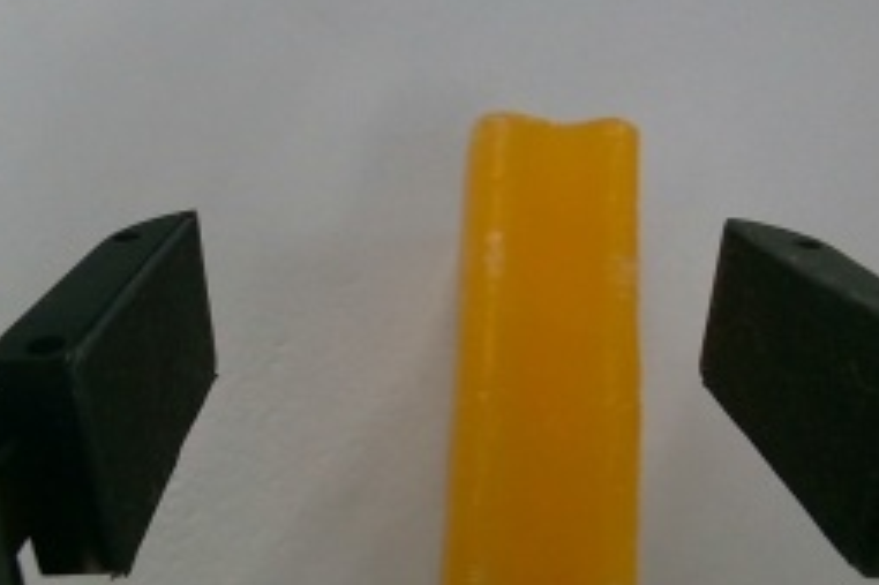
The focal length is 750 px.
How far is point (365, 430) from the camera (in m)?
0.18
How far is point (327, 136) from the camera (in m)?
0.20
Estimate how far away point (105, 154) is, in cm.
20.1
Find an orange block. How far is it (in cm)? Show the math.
Location: (545, 406)
Opposite edges: (455, 406), (638, 406)
Size in pixels = 638 − 455 = 183 px
Real size ≈ 2.9 cm
Distance = focal length × real size ÷ size in pixels = 750 × 2.9 ÷ 183 = 11.9 cm
